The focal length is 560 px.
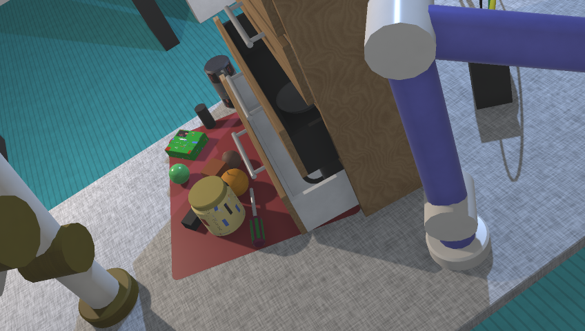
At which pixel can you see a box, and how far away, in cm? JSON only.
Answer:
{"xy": [187, 145], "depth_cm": 132.3}

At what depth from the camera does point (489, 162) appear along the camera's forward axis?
3.359 ft

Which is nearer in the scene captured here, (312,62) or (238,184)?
(312,62)

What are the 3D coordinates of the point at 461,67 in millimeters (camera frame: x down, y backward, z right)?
(-211, -1212, 365)

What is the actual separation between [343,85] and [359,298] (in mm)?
357

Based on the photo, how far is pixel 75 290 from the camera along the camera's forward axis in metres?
1.021

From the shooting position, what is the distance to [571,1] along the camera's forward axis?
1.228 metres

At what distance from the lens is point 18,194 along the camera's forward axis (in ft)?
2.926

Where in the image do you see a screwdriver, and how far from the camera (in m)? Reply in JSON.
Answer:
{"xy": [256, 225], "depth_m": 1.083}

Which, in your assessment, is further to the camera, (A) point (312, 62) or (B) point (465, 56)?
(A) point (312, 62)

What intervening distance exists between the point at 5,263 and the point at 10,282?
2.314 ft

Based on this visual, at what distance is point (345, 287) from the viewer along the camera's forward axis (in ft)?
3.140

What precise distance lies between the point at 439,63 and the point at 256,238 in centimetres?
56.9

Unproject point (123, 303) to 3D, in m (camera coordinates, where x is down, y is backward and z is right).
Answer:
(0.262, -1.063, -0.321)

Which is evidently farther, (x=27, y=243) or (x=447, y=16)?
(x=27, y=243)

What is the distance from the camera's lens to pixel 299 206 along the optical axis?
0.993 meters

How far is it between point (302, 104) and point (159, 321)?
0.488 m

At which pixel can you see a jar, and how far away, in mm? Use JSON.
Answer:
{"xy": [216, 205], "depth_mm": 1069}

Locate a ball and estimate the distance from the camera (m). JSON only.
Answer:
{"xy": [179, 174], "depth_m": 1.245}

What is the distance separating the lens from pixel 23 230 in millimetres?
682

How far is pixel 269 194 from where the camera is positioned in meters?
1.162
